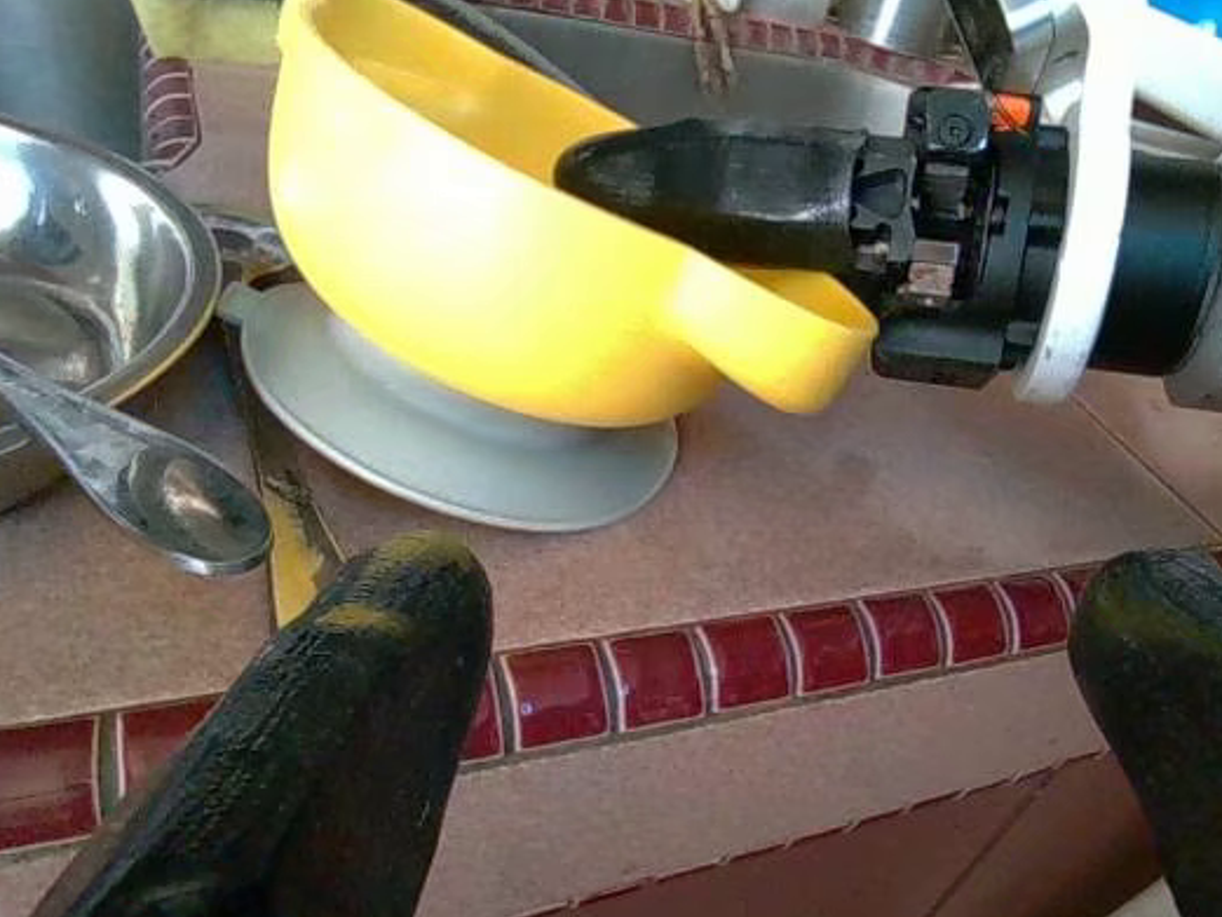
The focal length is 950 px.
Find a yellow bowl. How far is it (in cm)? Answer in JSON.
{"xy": [465, 245], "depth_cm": 15.3}
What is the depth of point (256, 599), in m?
0.163
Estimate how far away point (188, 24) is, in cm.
33.2
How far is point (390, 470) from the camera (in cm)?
18.7
